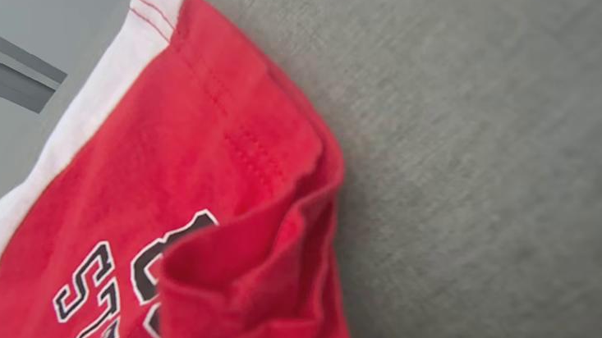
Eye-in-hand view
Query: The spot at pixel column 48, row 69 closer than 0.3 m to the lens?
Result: No
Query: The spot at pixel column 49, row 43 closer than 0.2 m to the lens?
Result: No
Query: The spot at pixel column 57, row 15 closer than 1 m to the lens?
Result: Yes
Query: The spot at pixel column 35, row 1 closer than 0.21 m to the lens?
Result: No
